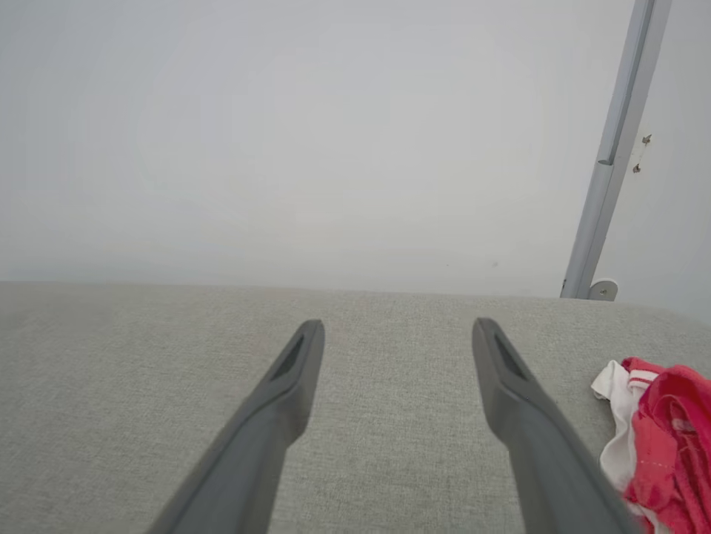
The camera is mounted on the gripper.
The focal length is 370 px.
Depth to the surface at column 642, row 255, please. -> It's roughly 53.8cm from the lens.
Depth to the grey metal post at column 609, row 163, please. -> It's roughly 46.2cm from the lens.
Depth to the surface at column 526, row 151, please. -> It's roughly 46.3cm from the lens.
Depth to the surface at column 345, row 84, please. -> It's roughly 45.2cm from the lens.
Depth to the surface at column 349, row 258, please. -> It's roughly 58.0cm from the lens.
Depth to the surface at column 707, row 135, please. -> It's roughly 44.3cm from the lens.
